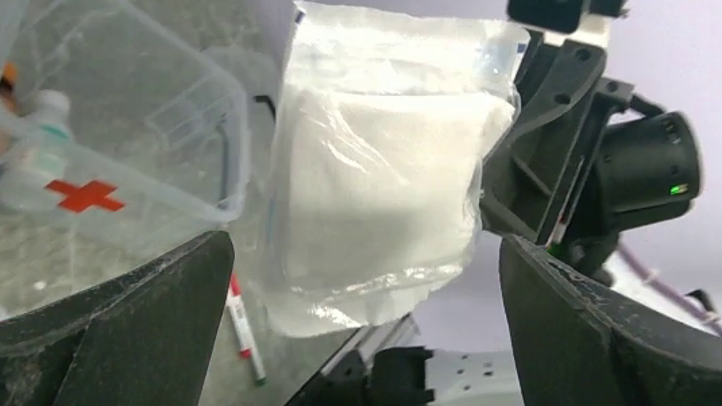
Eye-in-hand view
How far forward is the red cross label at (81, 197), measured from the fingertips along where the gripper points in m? ~0.170 meters
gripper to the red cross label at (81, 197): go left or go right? left
